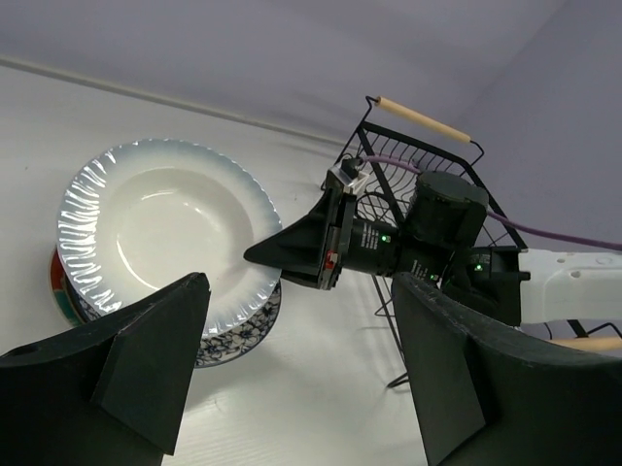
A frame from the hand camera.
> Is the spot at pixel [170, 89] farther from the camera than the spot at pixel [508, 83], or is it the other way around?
spot at pixel [508, 83]
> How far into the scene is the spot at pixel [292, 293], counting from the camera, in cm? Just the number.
53.0
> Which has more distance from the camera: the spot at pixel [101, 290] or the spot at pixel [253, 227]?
spot at pixel [253, 227]
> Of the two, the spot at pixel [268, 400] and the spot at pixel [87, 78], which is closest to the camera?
spot at pixel [268, 400]
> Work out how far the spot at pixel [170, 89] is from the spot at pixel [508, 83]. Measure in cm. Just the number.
74.7
